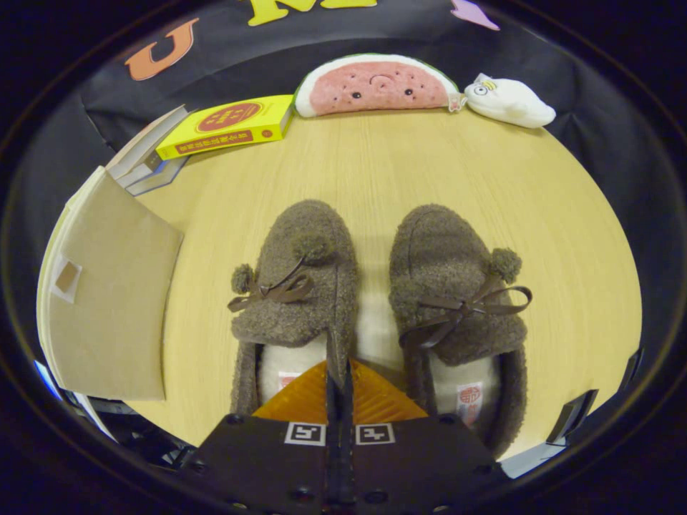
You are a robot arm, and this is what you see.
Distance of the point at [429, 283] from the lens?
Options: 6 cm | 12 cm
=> 12 cm
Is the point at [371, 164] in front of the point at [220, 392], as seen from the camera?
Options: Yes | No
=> No
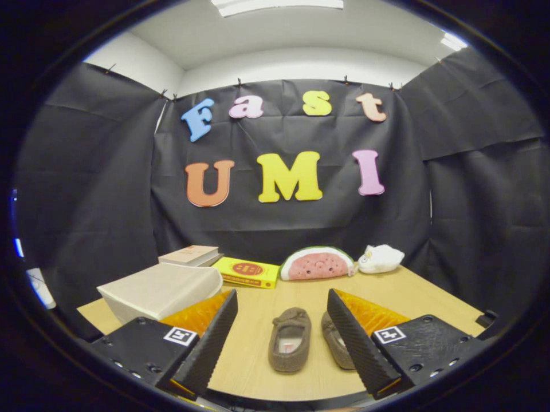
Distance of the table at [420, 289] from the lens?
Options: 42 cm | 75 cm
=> 42 cm
